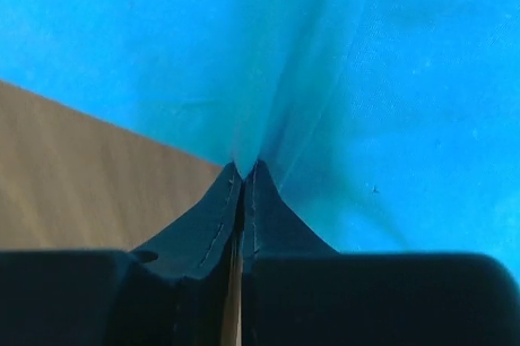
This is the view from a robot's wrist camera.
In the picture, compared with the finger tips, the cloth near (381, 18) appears higher.
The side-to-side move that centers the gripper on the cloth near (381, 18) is 4.0 cm right.
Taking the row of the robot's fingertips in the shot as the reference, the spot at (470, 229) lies below it.
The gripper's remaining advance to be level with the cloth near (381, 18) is 2.2 cm.
